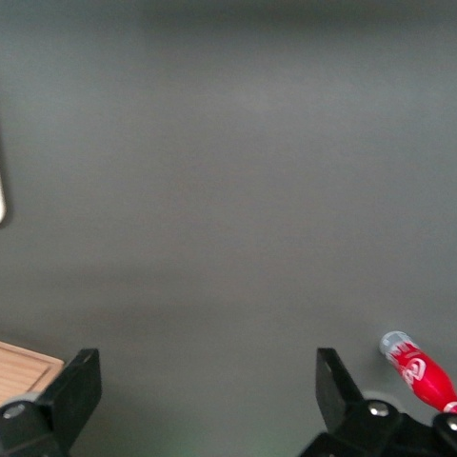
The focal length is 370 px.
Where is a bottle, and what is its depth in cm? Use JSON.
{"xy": [417, 369], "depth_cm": 50.6}
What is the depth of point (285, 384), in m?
0.62
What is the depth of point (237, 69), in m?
0.53
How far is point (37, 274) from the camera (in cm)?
57.2
